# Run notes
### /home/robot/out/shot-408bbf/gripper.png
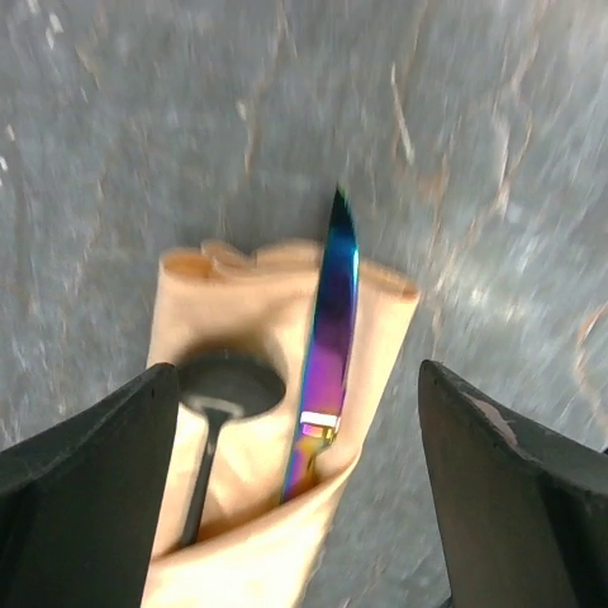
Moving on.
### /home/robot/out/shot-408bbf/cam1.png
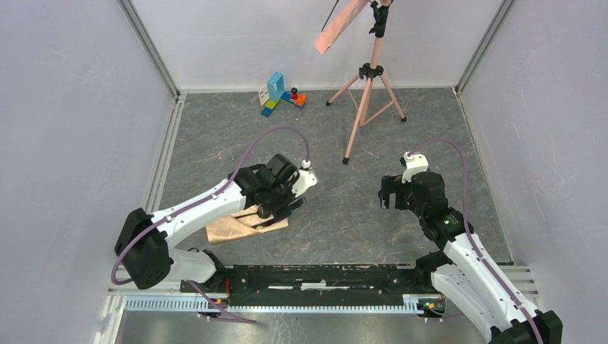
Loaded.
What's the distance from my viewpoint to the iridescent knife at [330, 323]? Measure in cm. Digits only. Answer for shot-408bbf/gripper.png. 22.4
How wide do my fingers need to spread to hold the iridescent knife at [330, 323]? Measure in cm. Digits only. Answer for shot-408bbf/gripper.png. 1.8
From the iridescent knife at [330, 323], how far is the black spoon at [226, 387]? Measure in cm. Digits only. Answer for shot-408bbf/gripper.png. 5.1
